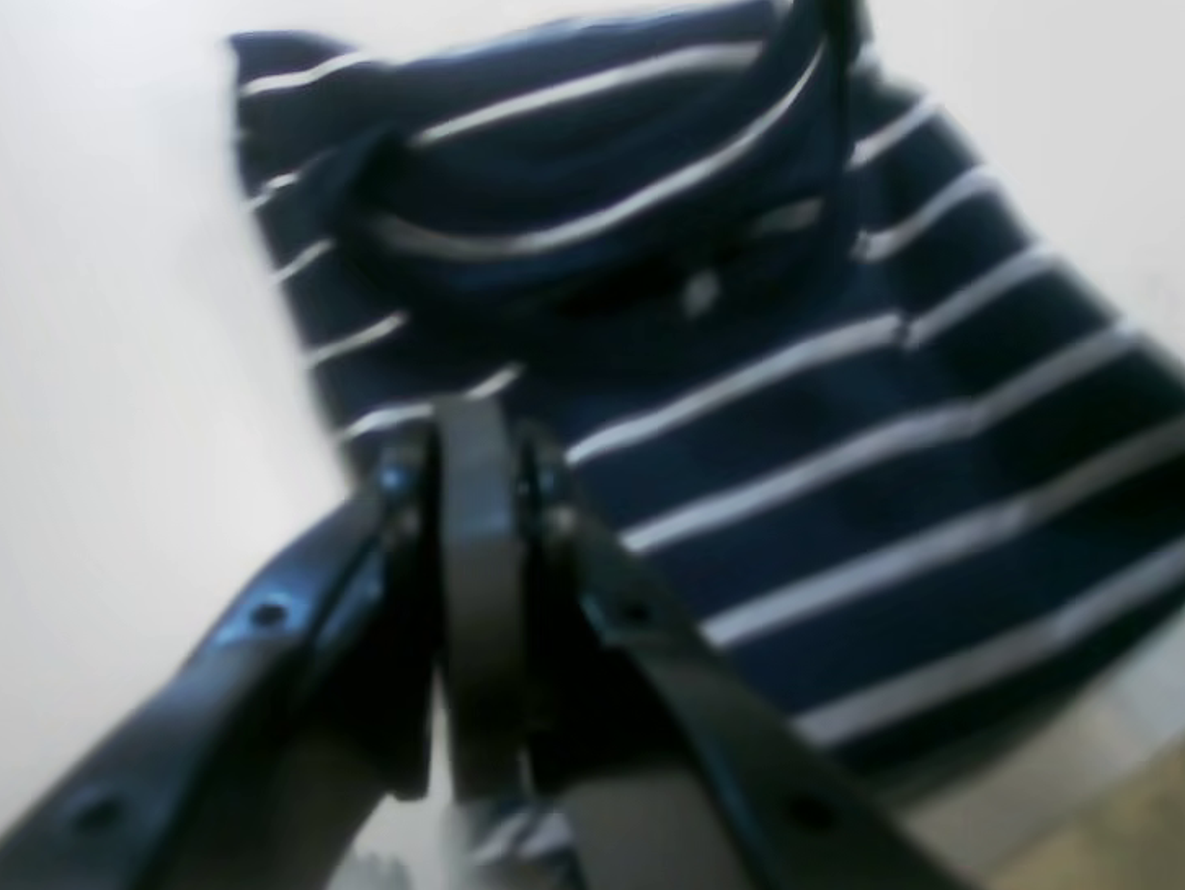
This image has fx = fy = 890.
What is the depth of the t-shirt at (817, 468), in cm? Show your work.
True size ~ 22.6 cm
Edges: (474, 47), (1020, 718)
Size in the image = sqrt((1020 - 474)**2 + (718 - 47)**2) = 865 px
Depth = focal length * true size / size in the image = 890 * 22.6 / 865 = 23.3 cm
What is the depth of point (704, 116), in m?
0.248
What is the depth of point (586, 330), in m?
0.234
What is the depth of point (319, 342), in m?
0.227
